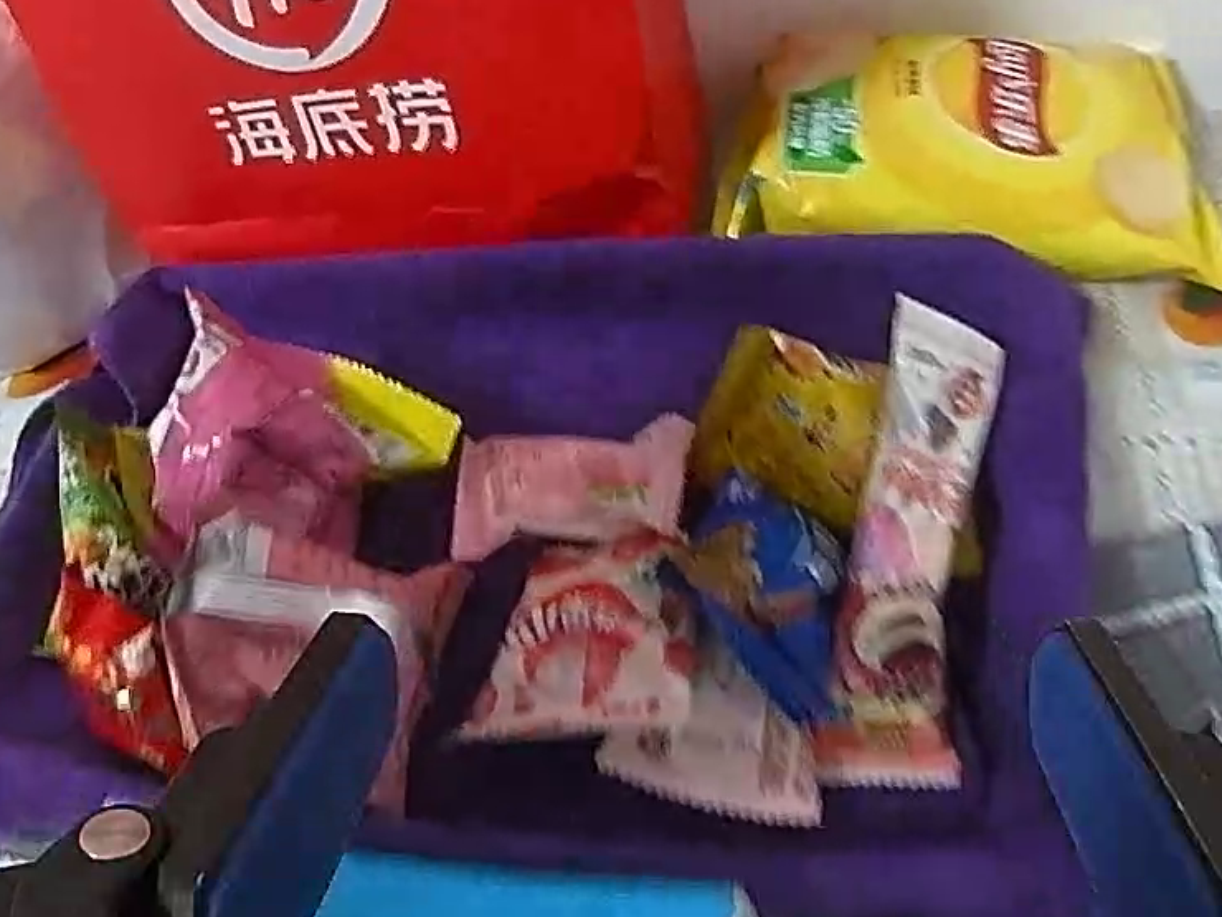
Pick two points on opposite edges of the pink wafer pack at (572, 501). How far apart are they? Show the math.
Physical size ~ 2.9 cm
Edge pixels: (564, 437), (578, 540)
Size in pixels = sqrt((578 - 564)**2 + (540 - 437)**2) = 104 px
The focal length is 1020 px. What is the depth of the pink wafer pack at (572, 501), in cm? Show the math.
Depth = focal length * physical size / size in pixels = 1020 * 2.9 / 104 = 28.4 cm
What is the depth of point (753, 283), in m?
0.34
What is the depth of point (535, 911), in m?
0.18
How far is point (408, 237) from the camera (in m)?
0.35
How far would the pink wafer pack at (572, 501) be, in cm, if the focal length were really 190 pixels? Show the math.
Depth = focal length * physical size / size in pixels = 190 * 2.9 / 104 = 5.3 cm
